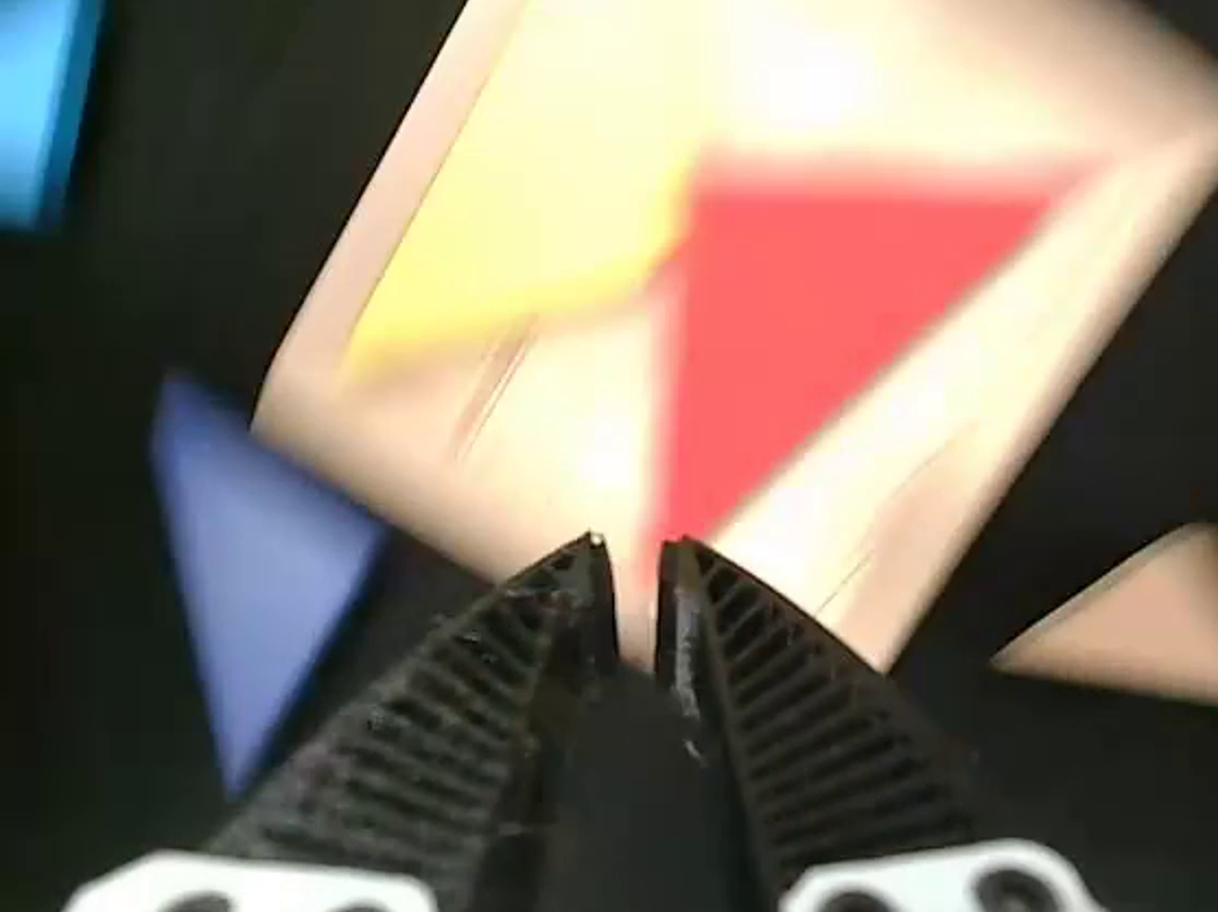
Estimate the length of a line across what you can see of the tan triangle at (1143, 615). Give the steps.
Physical size ≈ 2.8 cm
Endpoints: (1131, 693), (1155, 544)
Size in the image = √((1155 − 1131)² + (693 − 544)²) = 151 px
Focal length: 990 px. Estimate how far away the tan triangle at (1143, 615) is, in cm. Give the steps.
Depth = focal length × physical size / size in the image = 990 × 2.8 / 151 = 18.4 cm
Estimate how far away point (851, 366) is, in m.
0.178
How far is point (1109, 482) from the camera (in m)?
0.178
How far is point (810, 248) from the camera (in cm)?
17.6
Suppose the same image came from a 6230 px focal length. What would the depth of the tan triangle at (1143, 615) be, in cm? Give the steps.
Depth = focal length × physical size / size in the image = 6230 × 2.8 / 151 = 115.5 cm
